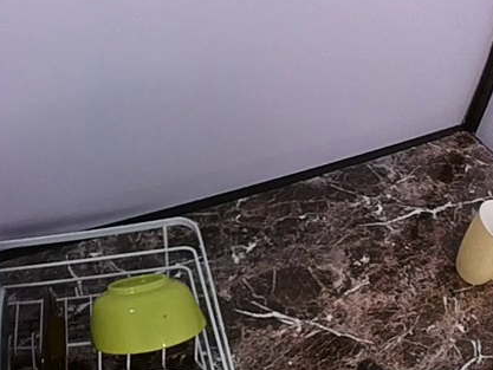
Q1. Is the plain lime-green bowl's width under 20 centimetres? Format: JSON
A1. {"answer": true}

